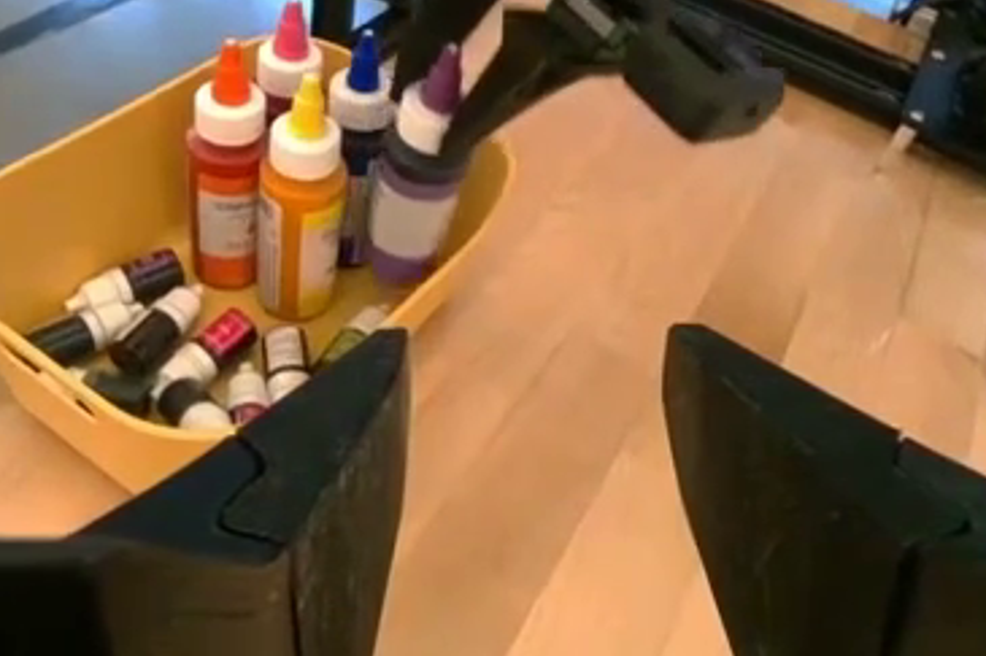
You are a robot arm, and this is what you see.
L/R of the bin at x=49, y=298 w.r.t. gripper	left
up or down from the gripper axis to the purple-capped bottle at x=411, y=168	down
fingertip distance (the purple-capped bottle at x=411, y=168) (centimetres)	23.5
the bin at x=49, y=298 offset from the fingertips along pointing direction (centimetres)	23.0
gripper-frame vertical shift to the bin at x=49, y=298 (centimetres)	down by 10.0
